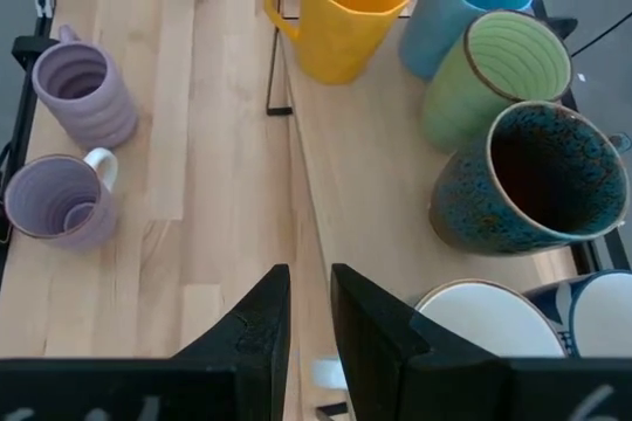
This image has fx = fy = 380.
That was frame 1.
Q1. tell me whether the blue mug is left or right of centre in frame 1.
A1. right

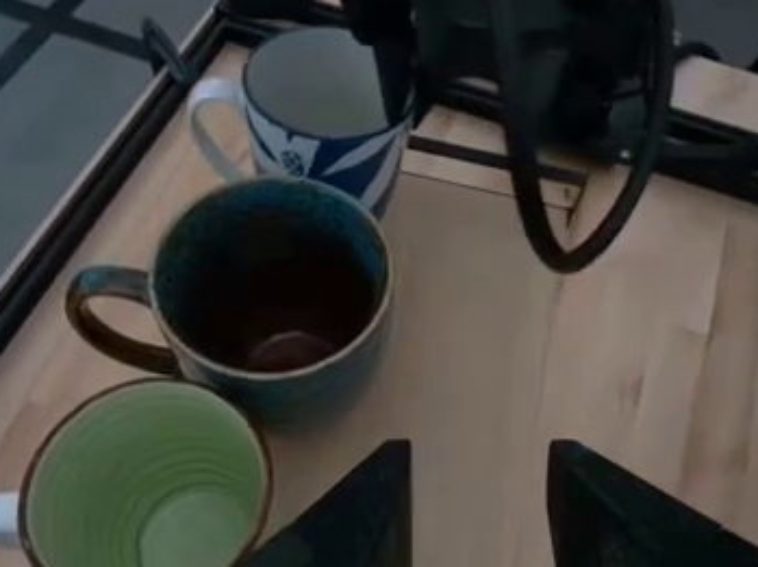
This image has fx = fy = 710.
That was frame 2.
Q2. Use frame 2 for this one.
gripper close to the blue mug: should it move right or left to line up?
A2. left

